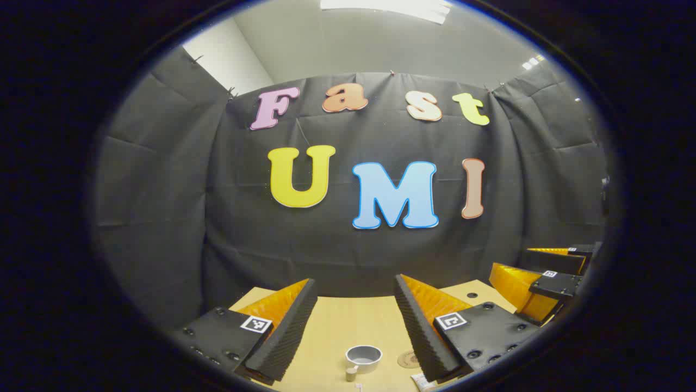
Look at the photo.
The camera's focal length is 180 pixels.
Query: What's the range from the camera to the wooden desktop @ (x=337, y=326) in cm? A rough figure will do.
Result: Roughly 44 cm from the viewpoint.
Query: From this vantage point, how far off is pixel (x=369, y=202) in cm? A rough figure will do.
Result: About 75 cm from the camera.
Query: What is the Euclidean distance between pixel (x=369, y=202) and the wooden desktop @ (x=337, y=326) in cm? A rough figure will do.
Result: My estimate is 59 cm.
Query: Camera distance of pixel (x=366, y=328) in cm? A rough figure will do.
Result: The depth is 43 cm.
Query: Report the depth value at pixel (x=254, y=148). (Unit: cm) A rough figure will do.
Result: 79 cm or so.
